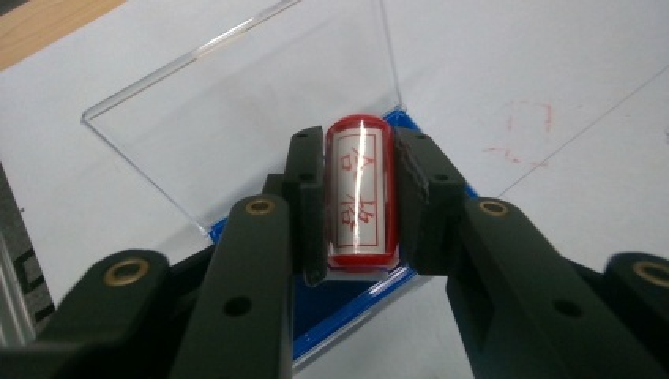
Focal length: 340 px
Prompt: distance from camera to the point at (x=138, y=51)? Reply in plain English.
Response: The point at (x=138, y=51) appears at a camera distance of 10.3 inches.

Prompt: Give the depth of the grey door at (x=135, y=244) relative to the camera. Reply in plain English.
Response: This image doesn't seem to have a grey door in it.

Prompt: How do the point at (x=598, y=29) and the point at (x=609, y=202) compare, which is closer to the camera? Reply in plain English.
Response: Of the point at (x=598, y=29) and the point at (x=609, y=202), the shallower in depth is the point at (x=609, y=202).

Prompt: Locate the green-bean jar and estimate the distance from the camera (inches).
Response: No green-bean jar in view, so I can't say.

